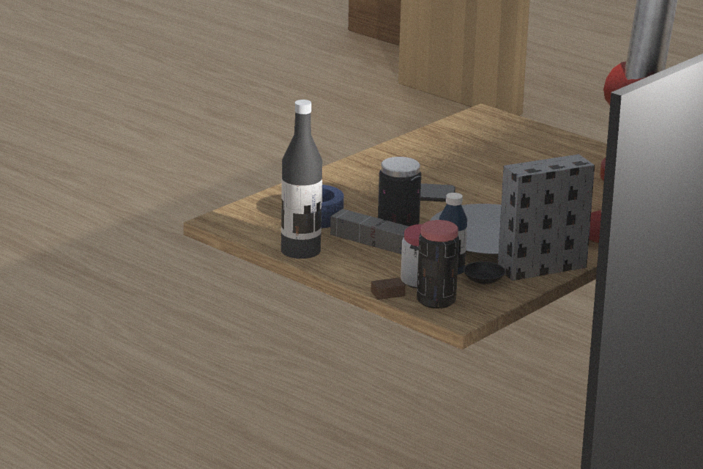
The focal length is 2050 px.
The point at (212, 335) to the bowl at pixel (484, 272), how far?

1.53 m

is the camera less than 6 m away from the bowl at pixel (484, 272)

yes

The jar at pixel (438, 264) — depth?

3.66 m

Who's closer to the camera, the point at (212, 335) or the bottle at pixel (302, 190)?

the bottle at pixel (302, 190)

Need depth of the point at (326, 215) from the camera.

4.01 m

In the actual world, the bottle at pixel (302, 190) is how far from the jar at pixel (438, 264)?

0.33 m

Work out how far the point at (479, 272) is from the camera's viewpoint.

3.84 m

